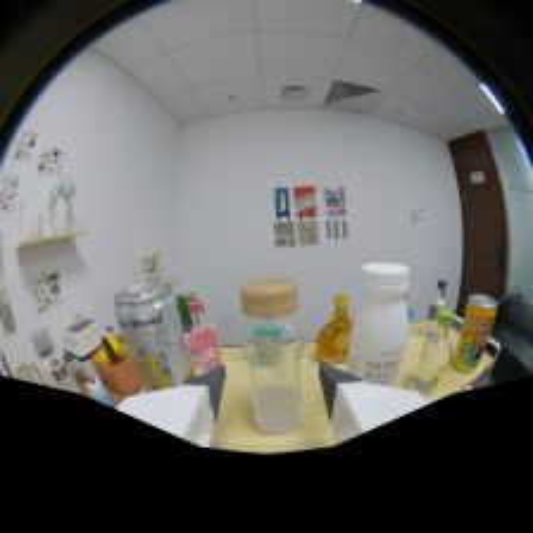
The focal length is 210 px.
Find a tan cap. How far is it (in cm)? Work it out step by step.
Location: (262, 296)
Edge pixels: (241, 297), (296, 297)
Apparent span = 296 − 241 = 55 px
True span ≈ 3.5 cm
Depth = focal length × true span ÷ apparent span = 210 × 3.5 ÷ 55 = 13.4 cm
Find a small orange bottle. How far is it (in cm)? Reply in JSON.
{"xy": [334, 339], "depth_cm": 24.7}
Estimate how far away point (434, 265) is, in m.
1.906
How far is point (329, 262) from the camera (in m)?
1.958
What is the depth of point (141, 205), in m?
1.265
